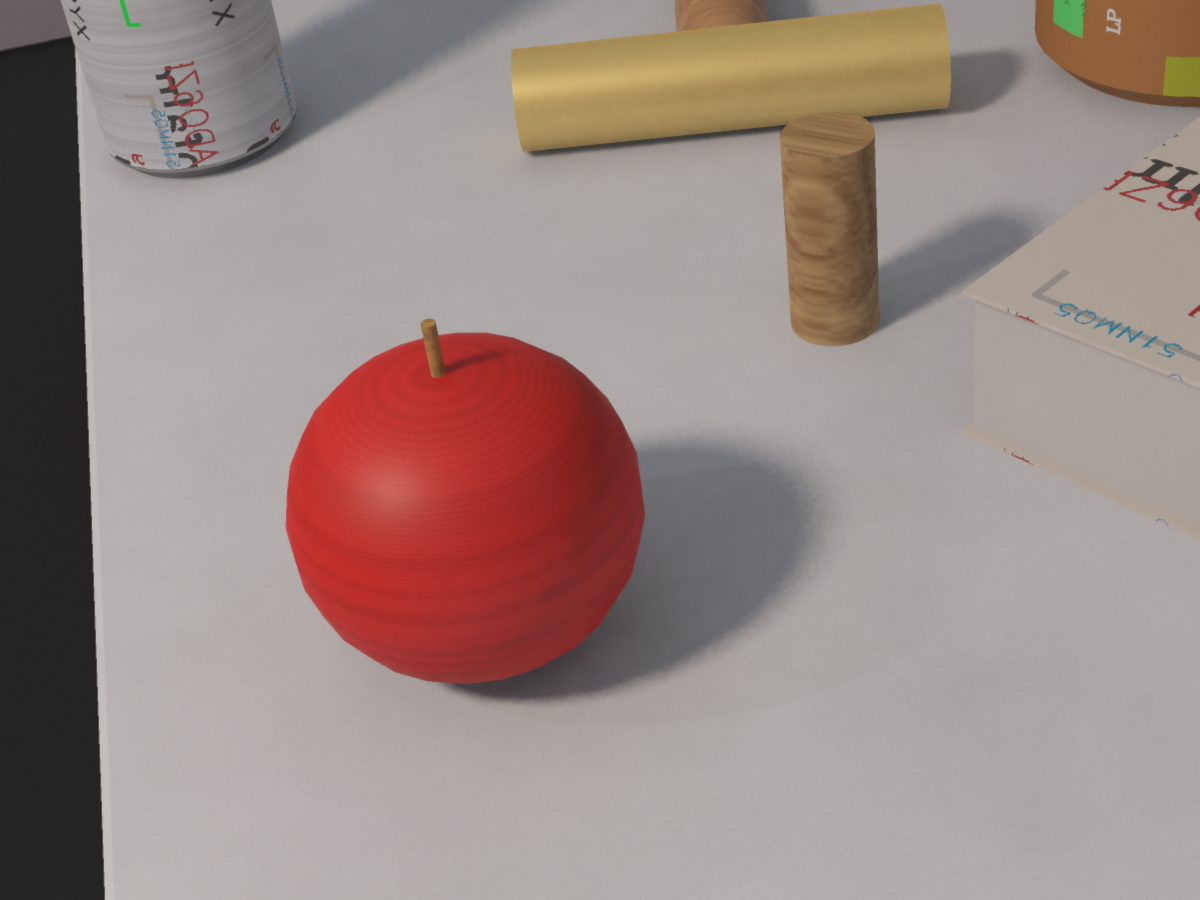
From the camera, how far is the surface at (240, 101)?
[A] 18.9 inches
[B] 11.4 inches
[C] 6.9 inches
A
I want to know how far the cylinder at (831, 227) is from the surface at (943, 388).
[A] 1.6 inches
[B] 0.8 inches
A
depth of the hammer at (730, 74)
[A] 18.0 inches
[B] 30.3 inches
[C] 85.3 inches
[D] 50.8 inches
A
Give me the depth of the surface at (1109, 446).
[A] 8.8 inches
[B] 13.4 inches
B
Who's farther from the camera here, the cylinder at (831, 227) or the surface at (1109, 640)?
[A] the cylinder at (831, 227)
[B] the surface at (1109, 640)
A
